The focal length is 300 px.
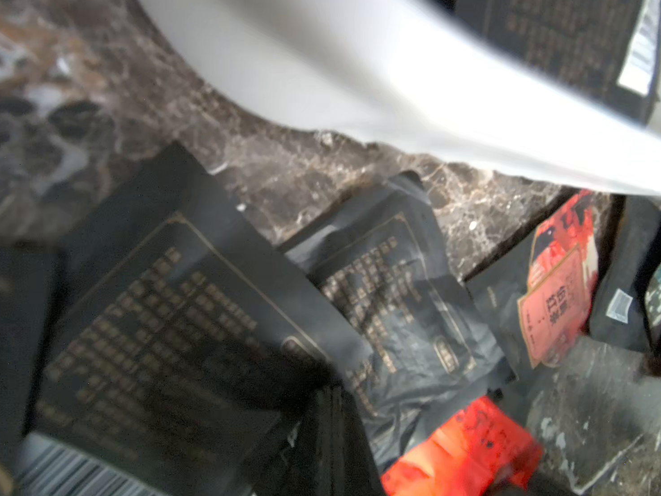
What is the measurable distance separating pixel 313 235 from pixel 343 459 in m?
0.052

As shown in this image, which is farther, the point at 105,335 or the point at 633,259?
the point at 633,259

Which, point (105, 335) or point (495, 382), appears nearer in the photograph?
point (105, 335)

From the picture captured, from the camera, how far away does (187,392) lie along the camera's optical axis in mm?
77

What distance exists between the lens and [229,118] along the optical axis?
0.075 metres

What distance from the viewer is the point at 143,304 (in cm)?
7.1

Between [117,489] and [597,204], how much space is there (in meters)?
0.224

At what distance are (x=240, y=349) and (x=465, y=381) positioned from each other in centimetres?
8.4

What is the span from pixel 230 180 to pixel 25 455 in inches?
2.78

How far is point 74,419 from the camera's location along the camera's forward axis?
69 millimetres

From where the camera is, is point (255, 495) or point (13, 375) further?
point (255, 495)

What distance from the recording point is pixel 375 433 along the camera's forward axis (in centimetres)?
10.3

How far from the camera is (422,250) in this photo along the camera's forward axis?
10.4 cm

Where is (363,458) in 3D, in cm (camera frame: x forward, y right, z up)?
(6.9, 0.8, -4.4)

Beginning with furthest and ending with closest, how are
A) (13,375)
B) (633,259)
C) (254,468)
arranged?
(633,259)
(254,468)
(13,375)

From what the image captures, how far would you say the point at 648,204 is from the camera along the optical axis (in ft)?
0.588

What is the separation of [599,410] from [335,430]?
0.714 ft

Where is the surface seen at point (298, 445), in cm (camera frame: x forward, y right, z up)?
(7.4, -0.8, -4.4)

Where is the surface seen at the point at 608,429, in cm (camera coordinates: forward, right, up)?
(20.6, 19.0, -11.5)

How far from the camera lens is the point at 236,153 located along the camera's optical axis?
0.077 metres

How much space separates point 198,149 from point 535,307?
0.148 m

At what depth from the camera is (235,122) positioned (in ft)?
0.247

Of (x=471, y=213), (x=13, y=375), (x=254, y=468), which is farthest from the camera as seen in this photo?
(x=471, y=213)
